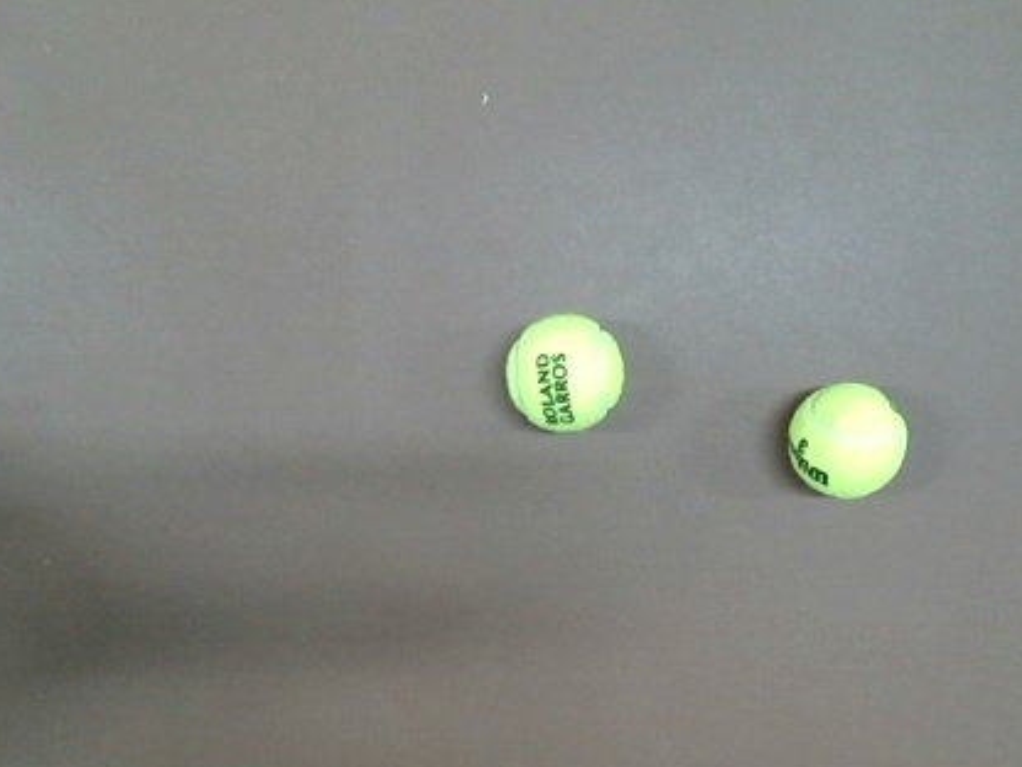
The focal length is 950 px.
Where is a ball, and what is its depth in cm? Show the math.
Location: (563, 362)
Opposite edges: (565, 313), (565, 431)
Size in the image = 431 - 313 = 118 px
Actual size ≈ 6.7 cm
Distance from the camera = focal length * actual size / size in the image = 950 * 6.7 / 118 = 53.9 cm
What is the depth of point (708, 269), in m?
0.578
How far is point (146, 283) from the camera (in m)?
0.587
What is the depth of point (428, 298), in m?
0.586
